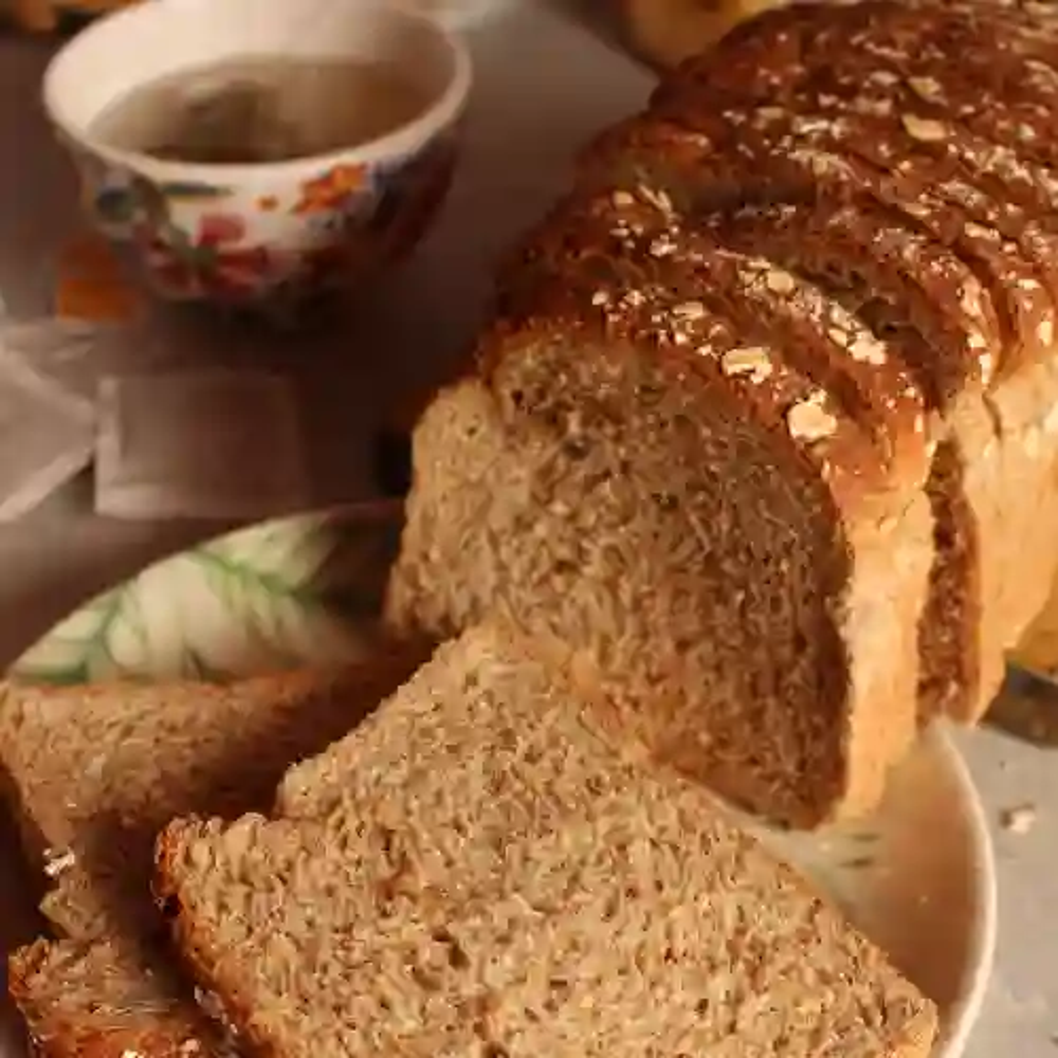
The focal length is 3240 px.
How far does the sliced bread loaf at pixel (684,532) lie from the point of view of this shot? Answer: Approx. 663 millimetres
